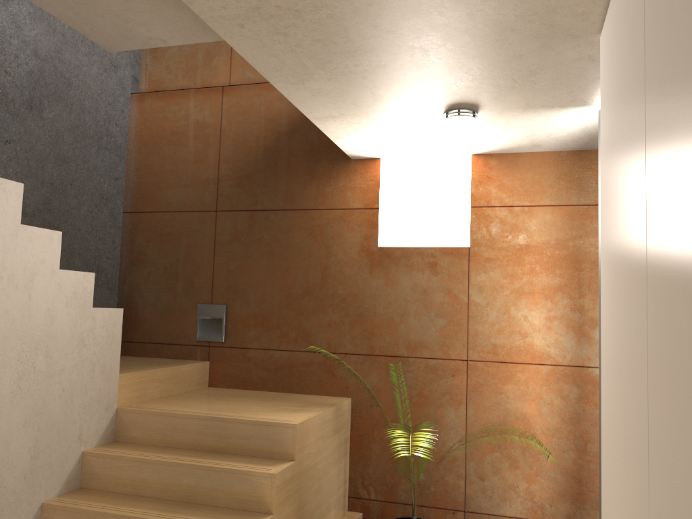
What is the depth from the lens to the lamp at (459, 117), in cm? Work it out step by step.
Edge pixels: (444, 117), (477, 117)
Physical size across the view: about 16.9 cm
Apparent size = 477 - 444 = 33 px
Focal length: about 600 px
Distance = focal length * physical size / apparent size = 600 * 16.9 / 33 = 307.3 cm
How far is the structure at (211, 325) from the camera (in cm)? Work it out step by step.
Edge pixels: (211, 304), (211, 341)
Physical size across the view: about 26.8 cm
Apparent size = 341 - 304 = 37 px
Distance = focal length * physical size / apparent size = 600 * 26.8 / 37 = 434.6 cm
